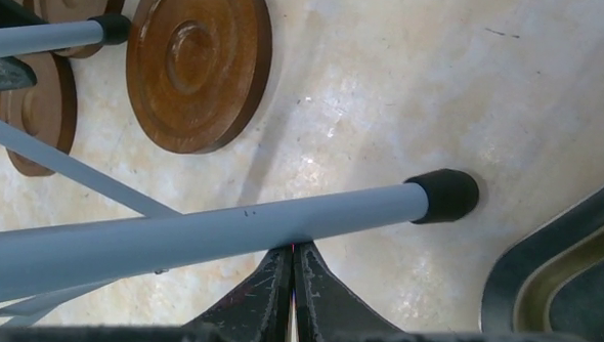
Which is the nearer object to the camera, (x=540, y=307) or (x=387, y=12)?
(x=540, y=307)

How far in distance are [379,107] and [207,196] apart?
0.116 metres

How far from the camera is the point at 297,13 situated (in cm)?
21.5

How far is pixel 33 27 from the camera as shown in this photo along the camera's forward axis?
8.23 inches

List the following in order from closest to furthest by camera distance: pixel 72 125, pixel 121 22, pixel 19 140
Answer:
pixel 19 140 → pixel 121 22 → pixel 72 125

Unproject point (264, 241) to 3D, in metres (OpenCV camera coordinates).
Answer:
(-0.010, 0.019, 0.121)

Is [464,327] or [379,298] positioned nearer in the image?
[464,327]

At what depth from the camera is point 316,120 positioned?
0.687 ft

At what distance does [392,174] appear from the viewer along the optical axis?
187 mm

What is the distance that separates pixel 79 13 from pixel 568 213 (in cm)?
32.6

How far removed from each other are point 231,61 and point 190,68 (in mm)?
34

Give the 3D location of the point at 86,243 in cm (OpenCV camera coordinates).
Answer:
(-4.8, 1.6, 9.9)

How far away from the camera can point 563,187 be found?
150 millimetres

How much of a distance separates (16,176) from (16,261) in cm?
36.5

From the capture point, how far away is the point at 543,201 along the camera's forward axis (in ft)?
0.505

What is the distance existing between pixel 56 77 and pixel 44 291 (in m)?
0.284

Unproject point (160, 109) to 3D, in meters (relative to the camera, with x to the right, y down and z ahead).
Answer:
(-0.083, -0.036, 0.262)

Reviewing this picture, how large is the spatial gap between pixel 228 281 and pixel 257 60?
11.9 centimetres

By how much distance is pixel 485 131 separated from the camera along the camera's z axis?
0.542ft

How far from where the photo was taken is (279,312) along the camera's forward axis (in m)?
0.087

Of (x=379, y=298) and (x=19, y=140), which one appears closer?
(x=19, y=140)

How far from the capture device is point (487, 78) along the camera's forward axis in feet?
0.539

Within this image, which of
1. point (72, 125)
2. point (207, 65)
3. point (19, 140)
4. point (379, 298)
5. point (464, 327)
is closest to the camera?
point (19, 140)
